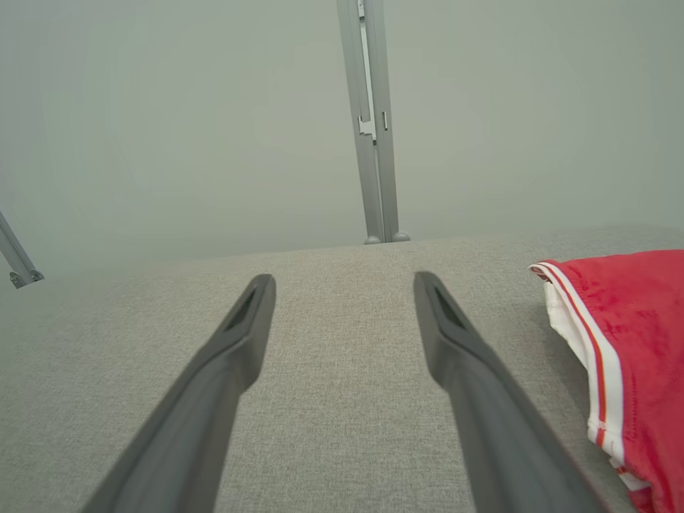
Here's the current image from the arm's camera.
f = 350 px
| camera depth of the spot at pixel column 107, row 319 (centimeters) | 41 |
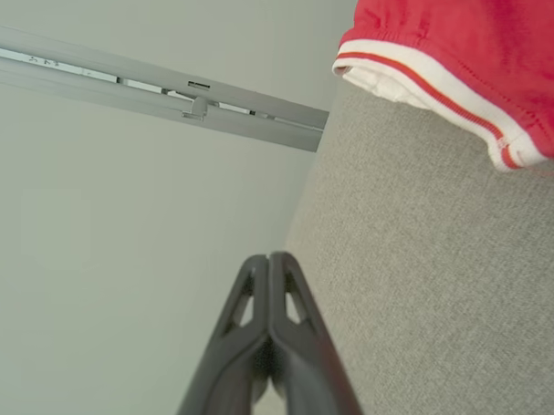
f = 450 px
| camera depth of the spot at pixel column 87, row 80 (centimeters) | 69 |
